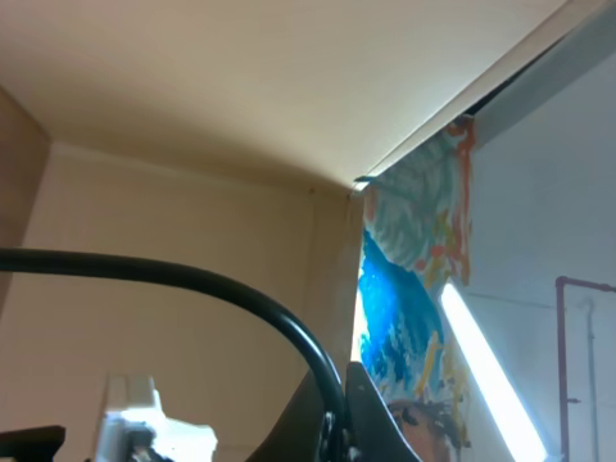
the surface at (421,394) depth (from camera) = 2.62m
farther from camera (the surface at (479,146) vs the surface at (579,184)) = the surface at (479,146)
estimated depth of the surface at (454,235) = 2.91m
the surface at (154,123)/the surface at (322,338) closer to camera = the surface at (154,123)
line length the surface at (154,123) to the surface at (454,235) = 2.48m
